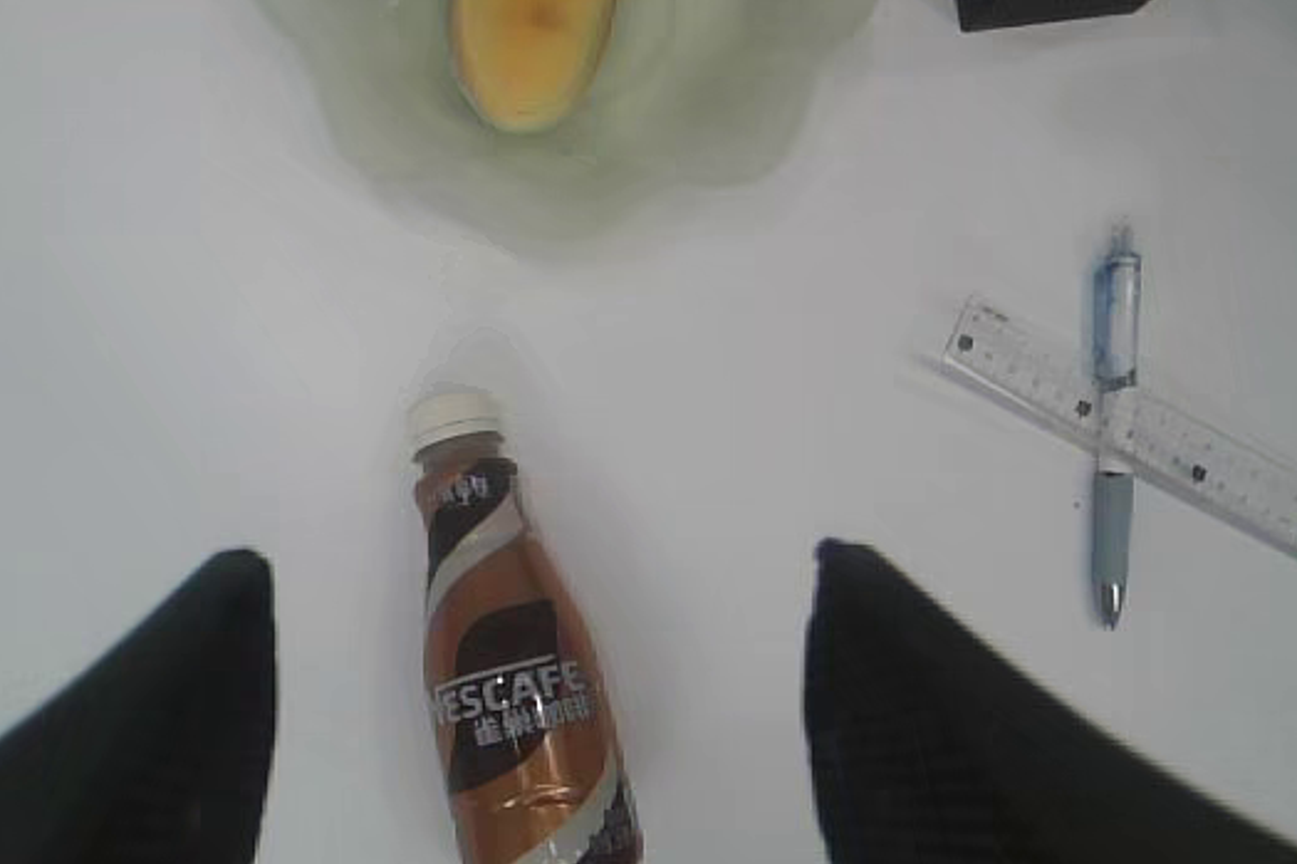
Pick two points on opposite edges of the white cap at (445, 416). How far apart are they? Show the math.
Physical size ≈ 3.1 cm
Edge pixels: (410, 426), (495, 402)
Apparent size = √((495 − 410)² + (426 − 402)²) = 88 px
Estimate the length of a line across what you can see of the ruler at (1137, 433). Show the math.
Physical size ≈ 2.6 cm
Edge pixels: (1124, 459), (1156, 400)
Apparent size = √((1156 − 1124)² + (459 − 400)²) = 67 px
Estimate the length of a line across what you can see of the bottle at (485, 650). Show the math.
Physical size ≈ 5.3 cm
Edge pixels: (425, 664), (584, 629)
Apparent size = √((584 − 425)² + (664 − 629)²) = 163 px
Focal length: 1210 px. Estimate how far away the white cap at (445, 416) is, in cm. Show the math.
Distance = focal length × physical size / apparent size = 1210 × 3.1 / 88 = 42.6 cm
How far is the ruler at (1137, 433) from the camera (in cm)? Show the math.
Distance = focal length × physical size / apparent size = 1210 × 2.6 / 67 = 47.0 cm
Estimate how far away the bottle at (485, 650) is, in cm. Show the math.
Distance = focal length × physical size / apparent size = 1210 × 5.3 / 163 = 39.3 cm
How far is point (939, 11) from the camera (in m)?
0.487
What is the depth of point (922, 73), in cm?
48.2
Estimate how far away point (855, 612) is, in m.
0.103
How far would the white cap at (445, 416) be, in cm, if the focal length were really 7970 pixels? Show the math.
Distance = focal length × physical size / apparent size = 7970 × 3.1 / 88 = 280.8 cm
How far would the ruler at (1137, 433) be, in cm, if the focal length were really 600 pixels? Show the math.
Distance = focal length × physical size / apparent size = 600 × 2.6 / 67 = 23.3 cm
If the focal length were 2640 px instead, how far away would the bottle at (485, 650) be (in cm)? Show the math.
Distance = focal length × physical size / apparent size = 2640 × 5.3 / 163 = 85.8 cm
